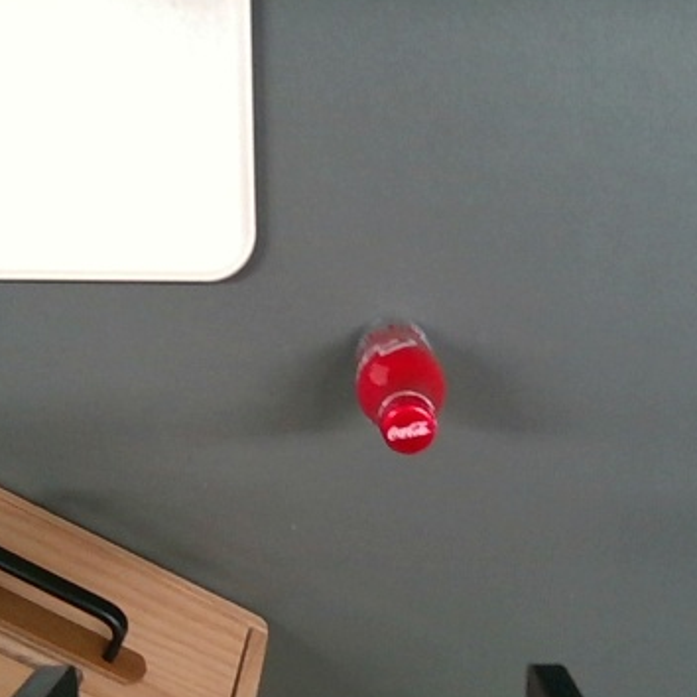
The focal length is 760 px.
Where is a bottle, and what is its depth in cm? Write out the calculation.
Position in the image: (400, 384)
Edge pixels: (357, 388), (443, 388)
Size in pixels = 443 - 357 = 86 px
Physical size: about 4.9 cm
Depth = focal length * physical size / size in pixels = 760 * 4.9 / 86 = 43.3 cm
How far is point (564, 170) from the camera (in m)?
0.508
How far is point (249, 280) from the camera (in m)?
0.529
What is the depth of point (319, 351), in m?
0.544
